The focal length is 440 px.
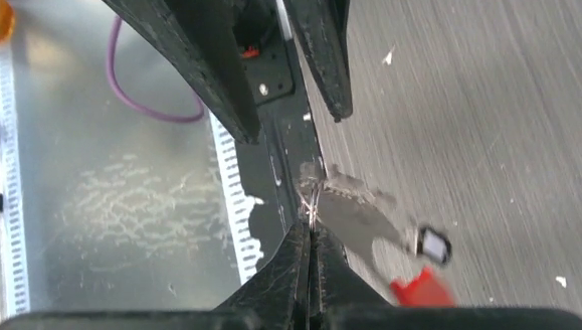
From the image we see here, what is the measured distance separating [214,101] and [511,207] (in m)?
0.353

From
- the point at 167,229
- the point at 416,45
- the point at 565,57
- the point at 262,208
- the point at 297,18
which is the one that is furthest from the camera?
the point at 167,229

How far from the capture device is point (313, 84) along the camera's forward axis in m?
0.507

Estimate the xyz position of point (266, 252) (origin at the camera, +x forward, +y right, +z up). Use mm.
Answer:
(488, -26, -98)

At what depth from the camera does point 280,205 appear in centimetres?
49.3

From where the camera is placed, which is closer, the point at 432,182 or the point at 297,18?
the point at 297,18

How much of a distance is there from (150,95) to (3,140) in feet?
0.931

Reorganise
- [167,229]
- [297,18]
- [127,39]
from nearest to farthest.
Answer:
1. [297,18]
2. [167,229]
3. [127,39]

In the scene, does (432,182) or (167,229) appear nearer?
(432,182)

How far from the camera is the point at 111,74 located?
62.4cm

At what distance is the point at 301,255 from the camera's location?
11.2cm

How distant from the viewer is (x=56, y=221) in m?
0.627

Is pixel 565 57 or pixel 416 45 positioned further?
pixel 416 45

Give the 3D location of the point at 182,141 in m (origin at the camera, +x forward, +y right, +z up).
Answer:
(0.564, -0.137, 0.029)

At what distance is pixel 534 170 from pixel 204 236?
0.366 metres

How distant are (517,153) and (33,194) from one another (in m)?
0.646

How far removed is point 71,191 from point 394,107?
45.8 centimetres

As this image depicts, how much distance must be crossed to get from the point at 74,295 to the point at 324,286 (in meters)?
0.598

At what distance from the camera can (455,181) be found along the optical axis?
42.3cm

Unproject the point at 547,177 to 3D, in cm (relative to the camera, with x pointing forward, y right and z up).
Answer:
(39.0, 24.0, -1.2)

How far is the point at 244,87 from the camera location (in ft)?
0.520

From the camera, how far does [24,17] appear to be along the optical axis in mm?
737

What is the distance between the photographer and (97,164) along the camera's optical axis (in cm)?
61.5
